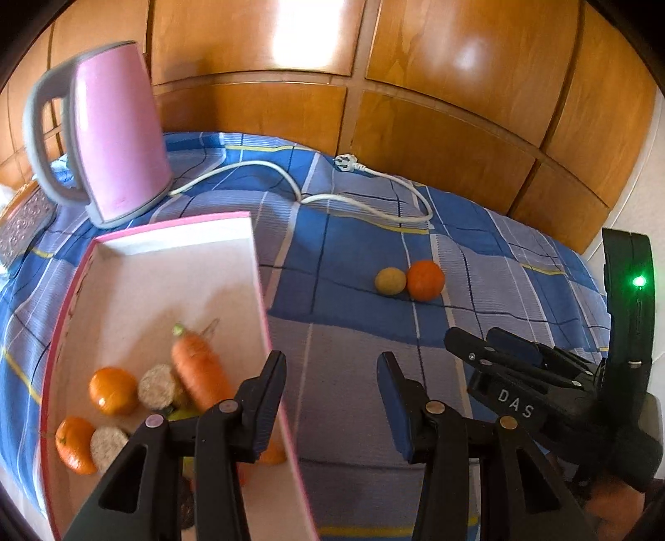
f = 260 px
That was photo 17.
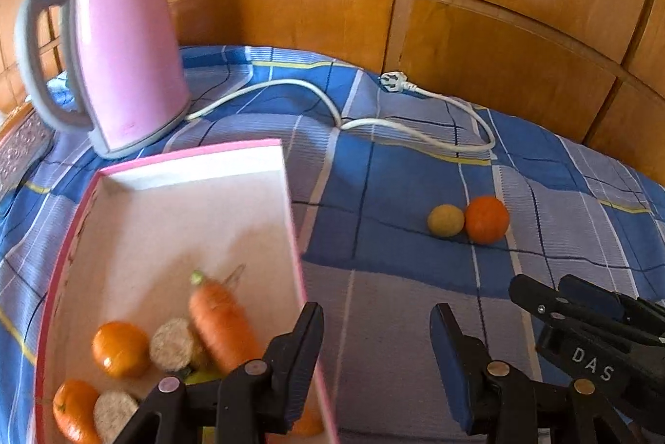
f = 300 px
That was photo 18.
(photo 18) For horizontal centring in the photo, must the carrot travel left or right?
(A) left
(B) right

B

